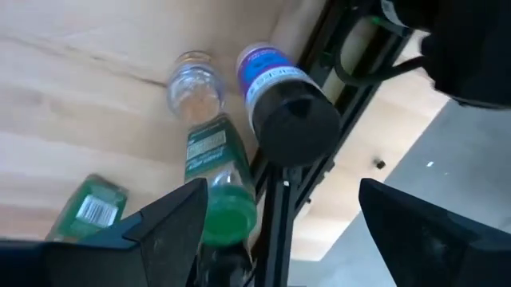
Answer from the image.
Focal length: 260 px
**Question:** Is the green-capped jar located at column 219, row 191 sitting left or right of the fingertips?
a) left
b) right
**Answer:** a

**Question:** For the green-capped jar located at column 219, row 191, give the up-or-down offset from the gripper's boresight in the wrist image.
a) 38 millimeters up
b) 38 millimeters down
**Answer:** b

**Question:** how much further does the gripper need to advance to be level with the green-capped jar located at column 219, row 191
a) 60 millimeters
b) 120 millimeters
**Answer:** a

